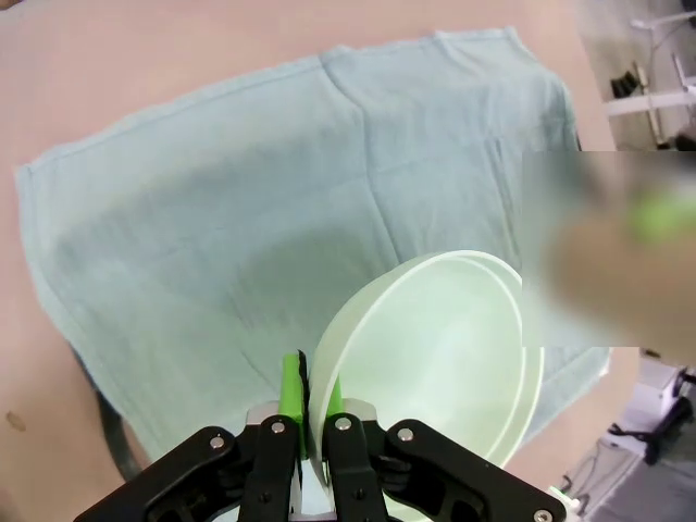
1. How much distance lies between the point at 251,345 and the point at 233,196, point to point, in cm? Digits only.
8.7
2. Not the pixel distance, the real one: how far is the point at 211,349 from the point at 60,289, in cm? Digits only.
9.3
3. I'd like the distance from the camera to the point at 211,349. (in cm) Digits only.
21.8
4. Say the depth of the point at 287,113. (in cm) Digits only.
22.3
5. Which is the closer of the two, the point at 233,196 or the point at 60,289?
point at 60,289
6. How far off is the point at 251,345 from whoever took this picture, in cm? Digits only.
22.6
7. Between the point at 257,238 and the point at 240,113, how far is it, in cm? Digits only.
7.5
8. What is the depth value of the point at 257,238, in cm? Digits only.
22.4
